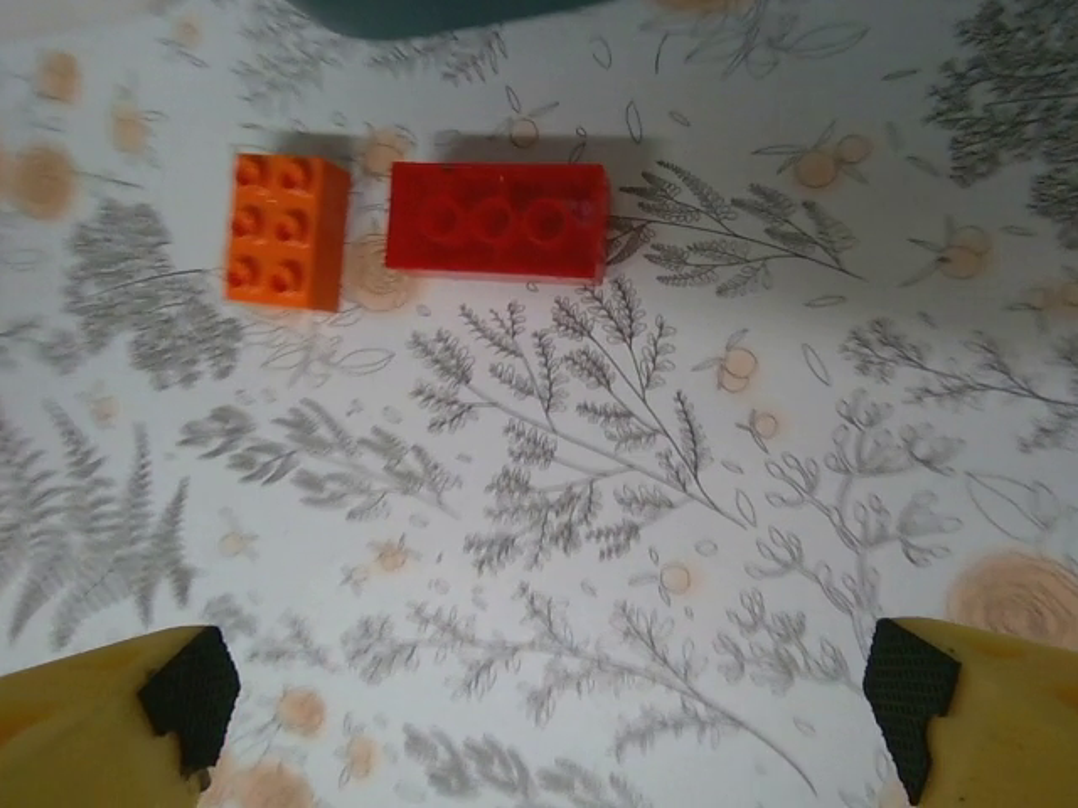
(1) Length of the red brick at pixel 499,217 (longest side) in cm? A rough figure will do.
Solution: 7 centimetres
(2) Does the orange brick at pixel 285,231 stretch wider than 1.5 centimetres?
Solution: yes
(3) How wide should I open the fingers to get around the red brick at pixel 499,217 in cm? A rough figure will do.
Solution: 3 centimetres
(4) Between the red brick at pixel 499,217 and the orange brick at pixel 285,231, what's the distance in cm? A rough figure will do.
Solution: 7 centimetres
